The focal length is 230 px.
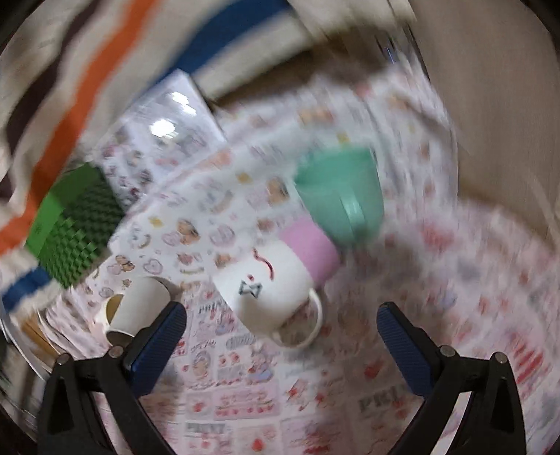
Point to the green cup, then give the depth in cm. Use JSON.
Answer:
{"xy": [339, 196], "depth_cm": 19.5}

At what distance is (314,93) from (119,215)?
14.85 inches

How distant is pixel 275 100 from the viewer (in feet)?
1.040

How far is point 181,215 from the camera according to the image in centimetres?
27.2

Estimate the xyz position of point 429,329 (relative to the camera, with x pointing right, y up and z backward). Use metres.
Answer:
(0.120, -0.080, -0.138)

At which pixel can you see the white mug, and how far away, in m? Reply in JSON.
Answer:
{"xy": [274, 280], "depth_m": 0.181}

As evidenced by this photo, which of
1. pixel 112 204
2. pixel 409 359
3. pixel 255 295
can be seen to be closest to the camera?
pixel 409 359

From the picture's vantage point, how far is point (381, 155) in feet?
0.869

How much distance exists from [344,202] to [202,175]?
0.165m

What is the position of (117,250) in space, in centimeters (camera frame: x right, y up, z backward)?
(-24.6, -3.2, -27.6)

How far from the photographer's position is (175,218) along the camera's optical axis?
0.272 m

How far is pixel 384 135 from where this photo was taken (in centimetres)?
24.5

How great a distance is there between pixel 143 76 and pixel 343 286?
1.456ft

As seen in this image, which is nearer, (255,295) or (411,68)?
(255,295)

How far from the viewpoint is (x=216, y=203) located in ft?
0.898

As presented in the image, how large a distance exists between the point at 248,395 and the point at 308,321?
9.4 centimetres

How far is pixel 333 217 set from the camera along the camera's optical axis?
0.217 meters

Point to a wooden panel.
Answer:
[504, 100]

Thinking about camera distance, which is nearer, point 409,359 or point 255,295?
point 409,359

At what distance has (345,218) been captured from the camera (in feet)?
0.695
